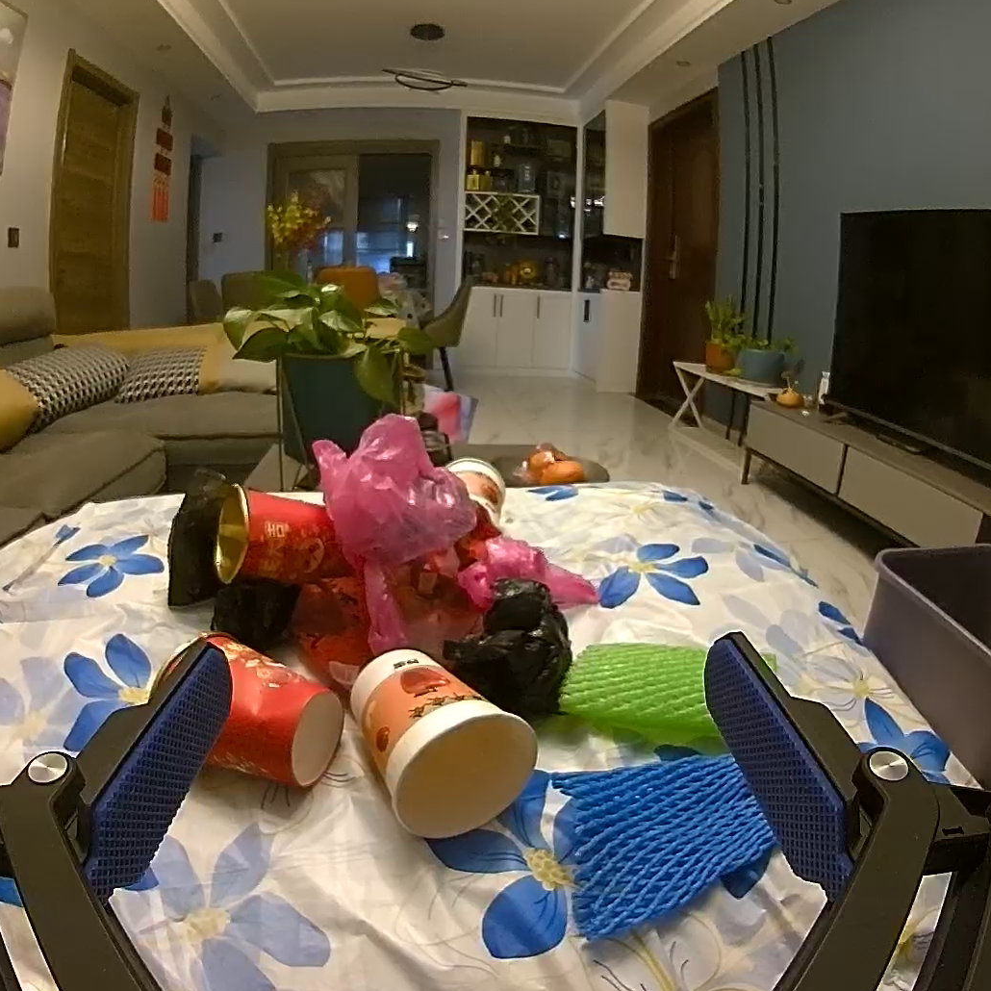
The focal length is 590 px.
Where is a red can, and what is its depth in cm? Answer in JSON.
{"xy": [269, 537], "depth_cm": 33.8}
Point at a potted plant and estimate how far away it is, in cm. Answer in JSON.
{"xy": [724, 320], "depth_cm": 291.8}
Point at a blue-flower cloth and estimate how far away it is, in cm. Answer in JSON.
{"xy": [355, 967], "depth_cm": 17.6}
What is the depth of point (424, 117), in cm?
451.1
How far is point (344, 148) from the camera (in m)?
4.56
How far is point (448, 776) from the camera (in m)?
0.23
